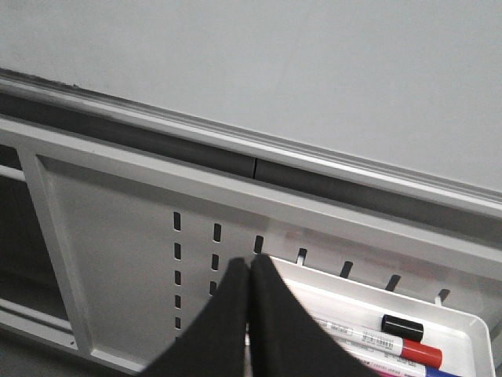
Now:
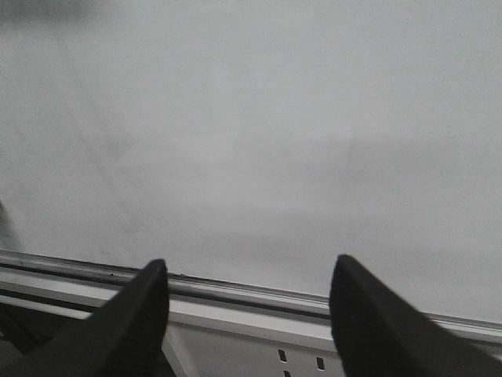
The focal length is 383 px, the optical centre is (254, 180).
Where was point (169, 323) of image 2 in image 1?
[49, 164]
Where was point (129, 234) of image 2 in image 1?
[13, 15]
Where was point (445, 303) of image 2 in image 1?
[366, 149]
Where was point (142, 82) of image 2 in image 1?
out of view
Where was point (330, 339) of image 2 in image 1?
[235, 188]
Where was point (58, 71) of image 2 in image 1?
out of view
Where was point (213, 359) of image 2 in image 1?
[95, 223]
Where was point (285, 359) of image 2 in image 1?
[179, 226]
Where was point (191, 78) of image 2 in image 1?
out of view
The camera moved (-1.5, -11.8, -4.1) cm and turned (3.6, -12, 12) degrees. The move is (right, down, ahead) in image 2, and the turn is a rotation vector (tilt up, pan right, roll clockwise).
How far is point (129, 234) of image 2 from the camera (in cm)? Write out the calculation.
In image 1: (13, 15)
Lens distortion: small
Corrected for the turn = (13, 15) rotated by (-3.6, 12, -12) degrees = (94, 97)
Shift in y = 97 - 234 = -137 px
Pixels from centre = 97 - 180 = -83 px
Depth = (focal length × move down - pixels from centre × move ahead) / shift = (383 × (-11.8) - (-83) × (-4.1)) / (-137) = (-4519.4 - 340.3) / (-137) = -4859.7 / (-137) = 35.5 cm
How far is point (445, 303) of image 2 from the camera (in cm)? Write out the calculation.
In image 1: (366, 149)
Lens distortion: small
Corrected for the turn = (366, 149) rotated by (-3.6, 12, -12) degrees = (451, 138)
Shift in y = 138 - 303 = -165 px
Pixels from centre = 138 - 180 = -42 px
Depth = (focal length × move down - pixels from centre × move ahead) / shift = (383 × (-11.8) - (-42) × (-4.1)) / (-165) = (-4519.4 - 172.2) / (-165) = -4691.6 / (-165) = 28.4 cm
